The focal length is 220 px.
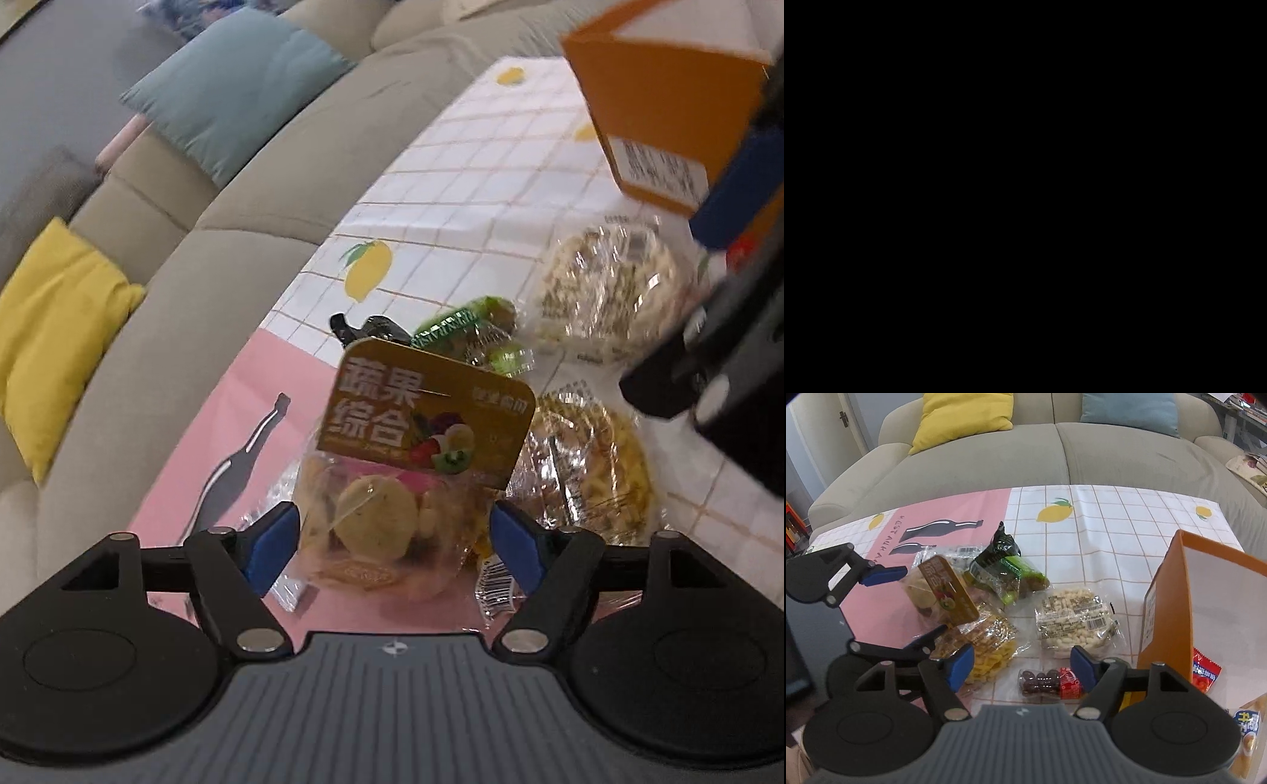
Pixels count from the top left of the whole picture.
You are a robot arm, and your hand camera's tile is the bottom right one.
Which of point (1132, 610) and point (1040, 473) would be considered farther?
point (1040, 473)

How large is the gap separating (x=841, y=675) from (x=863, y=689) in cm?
6.7

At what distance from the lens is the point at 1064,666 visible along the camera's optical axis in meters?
0.219

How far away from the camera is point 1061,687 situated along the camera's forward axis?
0.182 meters

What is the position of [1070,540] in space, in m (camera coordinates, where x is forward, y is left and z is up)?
(0.319, -0.068, 0.081)

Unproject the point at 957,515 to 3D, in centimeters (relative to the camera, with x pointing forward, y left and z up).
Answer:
(39.8, 12.7, 15.4)

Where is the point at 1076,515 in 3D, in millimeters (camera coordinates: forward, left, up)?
(352, -89, 134)

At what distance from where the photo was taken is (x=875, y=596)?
308 mm

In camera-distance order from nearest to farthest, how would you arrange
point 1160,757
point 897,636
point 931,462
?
1. point 1160,757
2. point 897,636
3. point 931,462

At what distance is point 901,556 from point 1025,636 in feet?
0.872

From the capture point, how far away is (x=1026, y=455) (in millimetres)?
527

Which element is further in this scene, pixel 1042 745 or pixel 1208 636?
pixel 1208 636

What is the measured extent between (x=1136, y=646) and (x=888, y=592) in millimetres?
350

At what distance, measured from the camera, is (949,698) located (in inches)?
2.50

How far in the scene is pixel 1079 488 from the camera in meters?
0.405

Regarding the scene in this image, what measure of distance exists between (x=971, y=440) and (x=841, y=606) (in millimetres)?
673

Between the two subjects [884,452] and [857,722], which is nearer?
[857,722]

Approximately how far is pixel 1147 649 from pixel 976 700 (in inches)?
6.86

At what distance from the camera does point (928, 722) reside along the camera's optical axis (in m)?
0.050

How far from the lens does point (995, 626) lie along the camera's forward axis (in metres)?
0.223

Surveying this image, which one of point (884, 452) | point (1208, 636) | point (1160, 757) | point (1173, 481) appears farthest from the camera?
point (884, 452)

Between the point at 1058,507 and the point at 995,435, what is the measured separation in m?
0.516

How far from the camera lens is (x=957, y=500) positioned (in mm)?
434
